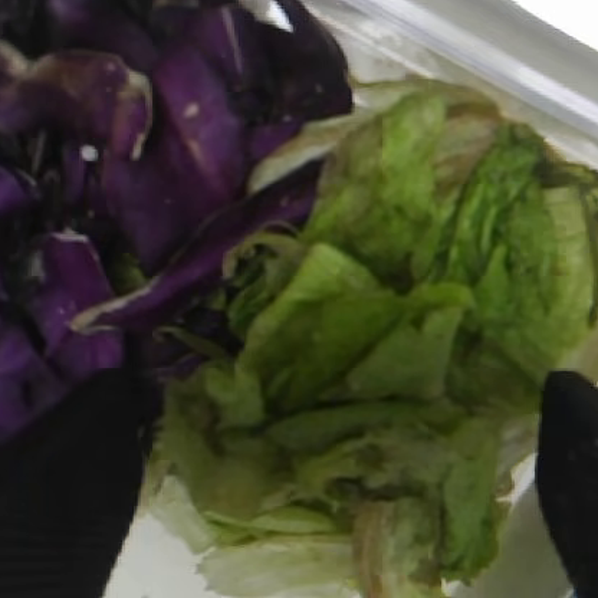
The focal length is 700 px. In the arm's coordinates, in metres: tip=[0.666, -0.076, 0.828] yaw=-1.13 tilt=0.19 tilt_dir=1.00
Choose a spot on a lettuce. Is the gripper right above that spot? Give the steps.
Lettuce: pixel (423, 339)
Where the gripper would land: (342, 409)
Error right in the picture ~ 0.014 m
Error up in the picture ~ 0.016 m
Picture right, in the arm's axes = (cos(yaw), sin(yaw)) = (cos(-1.13), sin(-1.13)) = (0.427, -0.904)
Picture up, in the arm's axes = (-sin(yaw), cos(yaw)) = (0.904, 0.427)
Move = error right * picture right + error up * picture up = 0.014 * (0.427, -0.904) + 0.016 * (0.904, 0.427) = (0.020, -0.006) m
New position = tip + move = (0.666, -0.076) + (0.020, -0.006) = (0.686, -0.082) m
Length of the move = sqrt(0.020**2 + (-0.006)**2) = 0.021 m
Lined up (within 0.02 m)? 0.021 >= 0.02, so no
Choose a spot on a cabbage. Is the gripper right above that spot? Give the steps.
Cabbage: pixel (51, 197)
Where the gripper would land: (342, 409)
Error right in the picture ~ -0.063 m
Error up in the picture ~ 0.033 m
Picture right, in the arm's axes = (cos(yaw), sin(yaw)) = (cos(-1.13), sin(-1.13)) = (0.427, -0.904)
Picture up, in the arm's axes = (-sin(yaw), cos(yaw)) = (0.904, 0.427)
Move = error right * picture right + error up * picture up = -0.063 * (0.427, -0.904) + 0.033 * (0.904, 0.427) = (0.003, 0.071) m
New position = tip + move = (0.666, -0.076) + (0.003, 0.071) = (0.669, -0.005) m
Length of the move = sqrt(0.003**2 + 0.071**2) = 0.071 m
Lined up (within 0.02 m)? 0.071 >= 0.02, so no
